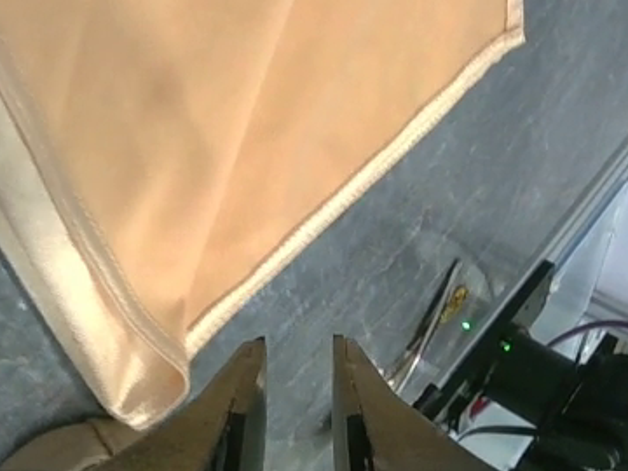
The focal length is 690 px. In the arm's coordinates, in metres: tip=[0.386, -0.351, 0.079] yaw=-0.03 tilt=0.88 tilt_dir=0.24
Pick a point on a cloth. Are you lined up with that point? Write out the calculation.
Cloth: pixel (164, 51)
Where the gripper would land if it went straight down: (126, 243)
Error right in the image ~ 0.025 m
Error up in the image ~ 0.044 m
Image right, in the arm's axes = (cos(yaw), sin(yaw)) = (cos(-0.03), sin(-0.03)) = (1.000, -0.030)
Image up, in the arm's axes = (-sin(yaw), cos(yaw)) = (0.030, 1.000)
Move = error right * image right + error up * image up = 0.025 * (1.000, -0.030) + 0.044 * (0.030, 1.000) = (0.026, 0.043) m
New position = tip + move = (0.386, -0.351) + (0.026, 0.043) = (0.412, -0.308) m
Length of the move = sqrt(0.026**2 + 0.043**2) = 0.050 m
Lined up (within 0.02 m)? 0.050 >= 0.02, so no
